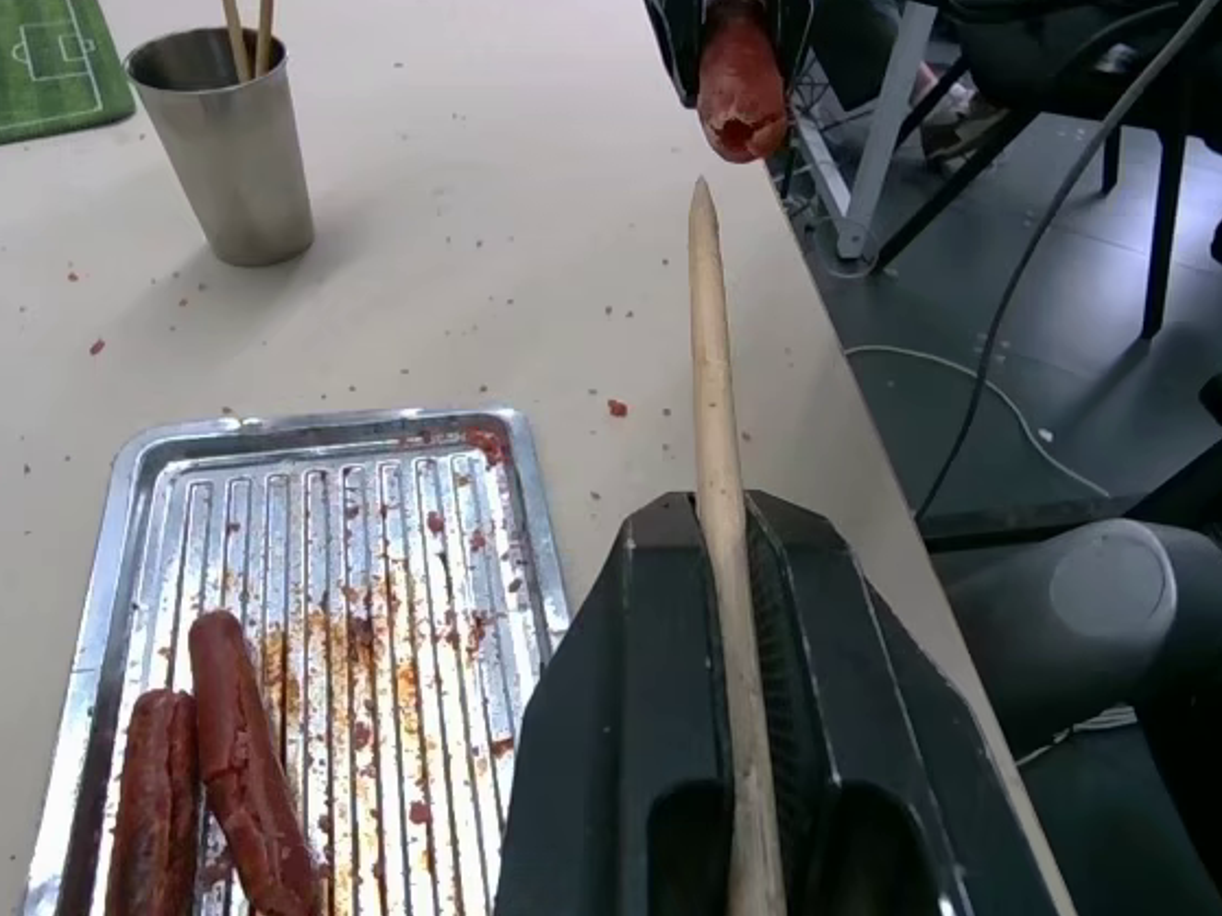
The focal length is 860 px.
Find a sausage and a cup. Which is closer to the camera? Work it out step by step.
Sausage: at (739, 90), depth ≈ 14.7 cm
Cup: at (224, 145), depth ≈ 34.5 cm
Compare the depths: 14.7 < 34.5
Answer: sausage
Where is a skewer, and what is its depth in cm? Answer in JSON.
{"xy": [713, 374], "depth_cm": 11.1}
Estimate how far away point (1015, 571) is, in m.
0.506
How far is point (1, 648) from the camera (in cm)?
25.2
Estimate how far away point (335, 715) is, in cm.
24.0
